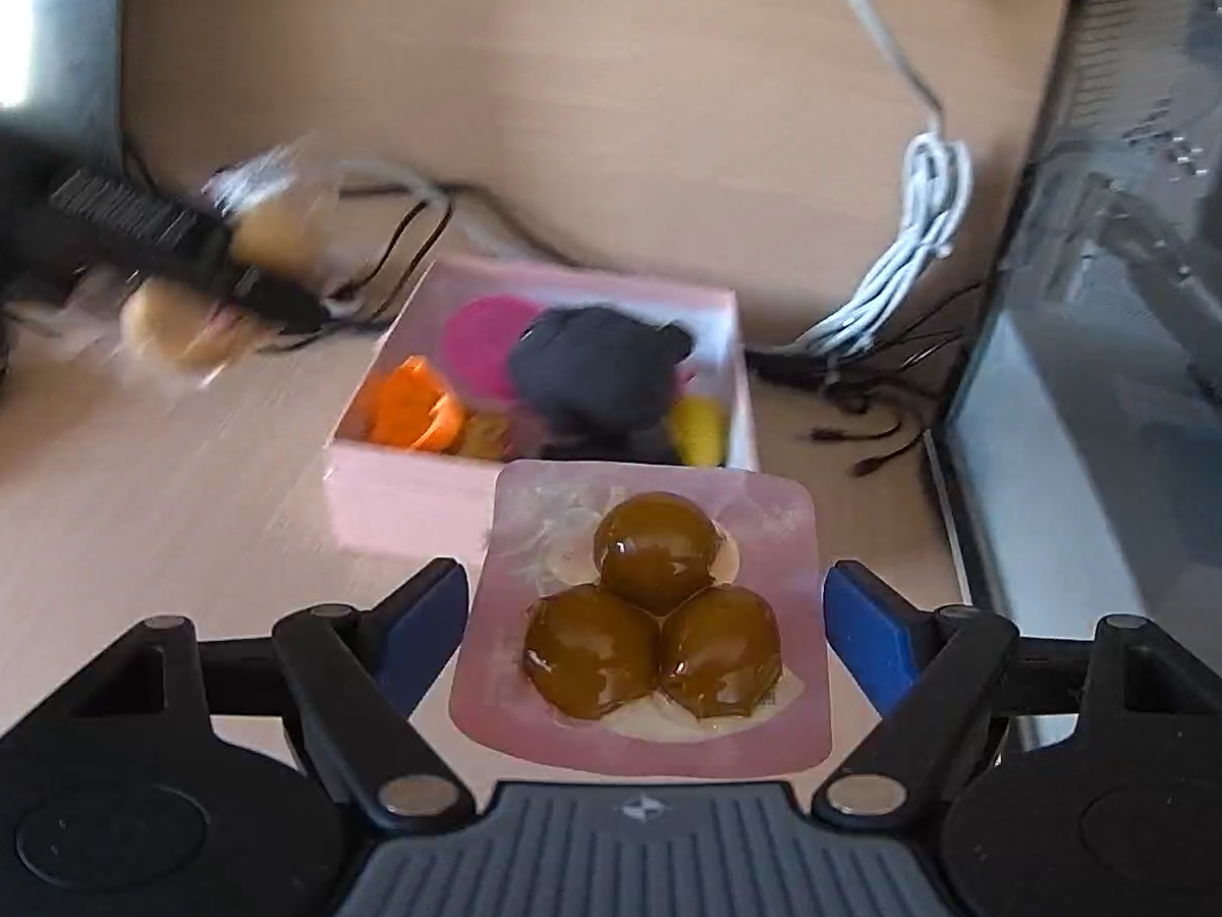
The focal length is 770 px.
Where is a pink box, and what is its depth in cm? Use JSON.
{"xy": [403, 503], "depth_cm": 31.9}
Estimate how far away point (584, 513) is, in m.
0.130
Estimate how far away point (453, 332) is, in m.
0.446
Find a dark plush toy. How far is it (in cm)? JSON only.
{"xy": [595, 370], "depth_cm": 36.6}
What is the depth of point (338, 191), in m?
0.479
